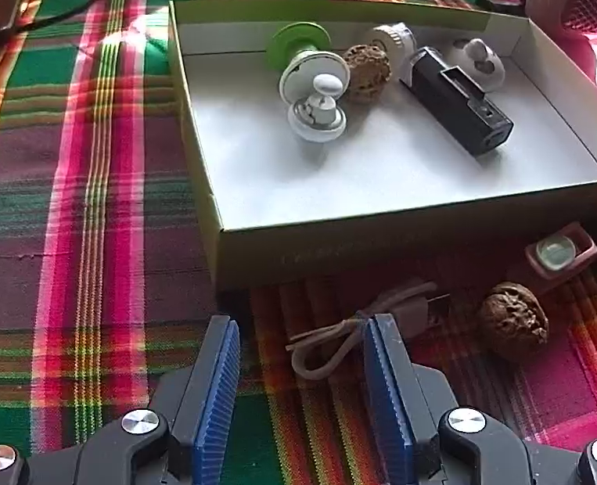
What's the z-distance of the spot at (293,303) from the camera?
16.8 cm

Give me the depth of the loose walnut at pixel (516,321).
15.2 cm

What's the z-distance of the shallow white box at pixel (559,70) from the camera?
26.8 cm

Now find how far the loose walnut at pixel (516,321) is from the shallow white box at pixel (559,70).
20.5 cm

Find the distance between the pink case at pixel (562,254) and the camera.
17.4 cm

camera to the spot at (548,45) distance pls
27.1 cm

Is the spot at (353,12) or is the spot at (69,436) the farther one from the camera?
the spot at (353,12)

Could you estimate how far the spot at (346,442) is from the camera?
14.2 cm

